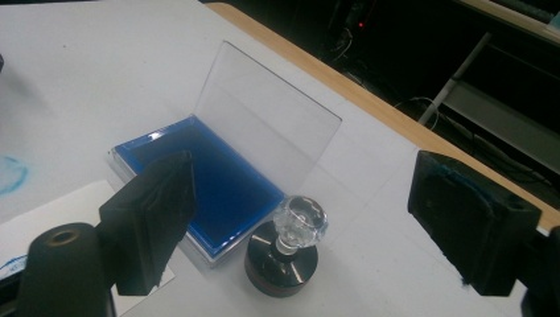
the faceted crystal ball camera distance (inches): 7
